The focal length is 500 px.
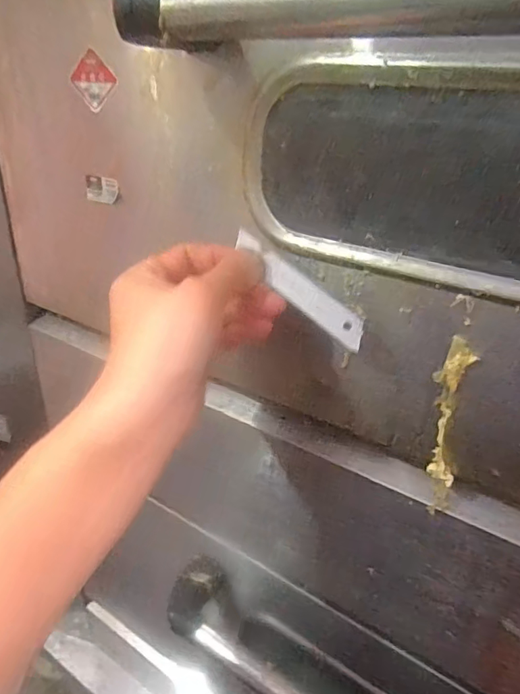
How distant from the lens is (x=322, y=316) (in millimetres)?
301

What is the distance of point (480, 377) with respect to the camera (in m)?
0.286

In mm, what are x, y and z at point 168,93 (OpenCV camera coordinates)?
(-89, -248, 495)

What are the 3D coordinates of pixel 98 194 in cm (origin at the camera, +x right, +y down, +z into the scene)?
(-13.3, -12.5, 41.7)

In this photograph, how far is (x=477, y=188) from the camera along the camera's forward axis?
0.832 feet

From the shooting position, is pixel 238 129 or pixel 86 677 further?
pixel 86 677

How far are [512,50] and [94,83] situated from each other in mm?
284

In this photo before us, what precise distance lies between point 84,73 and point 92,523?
1.050ft

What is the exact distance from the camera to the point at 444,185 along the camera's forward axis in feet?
0.860

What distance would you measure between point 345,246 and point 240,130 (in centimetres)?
10.0

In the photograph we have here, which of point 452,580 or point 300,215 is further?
point 452,580

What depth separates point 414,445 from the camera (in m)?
0.328

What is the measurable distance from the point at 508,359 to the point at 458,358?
0.084ft

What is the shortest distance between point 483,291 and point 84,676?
0.849m

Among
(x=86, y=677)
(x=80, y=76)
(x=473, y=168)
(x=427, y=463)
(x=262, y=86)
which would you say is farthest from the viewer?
(x=86, y=677)

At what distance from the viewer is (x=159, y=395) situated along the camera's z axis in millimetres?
262

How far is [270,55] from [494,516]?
0.312m

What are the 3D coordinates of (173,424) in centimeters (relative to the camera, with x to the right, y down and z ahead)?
(-4.7, 4.3, 27.7)

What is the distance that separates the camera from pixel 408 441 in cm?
33.2

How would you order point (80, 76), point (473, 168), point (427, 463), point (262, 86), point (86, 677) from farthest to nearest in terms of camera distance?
point (86, 677) → point (80, 76) → point (427, 463) → point (262, 86) → point (473, 168)

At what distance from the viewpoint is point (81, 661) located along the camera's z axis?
803mm

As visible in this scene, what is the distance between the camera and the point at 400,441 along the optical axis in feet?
1.104

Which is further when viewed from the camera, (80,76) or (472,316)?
(80,76)
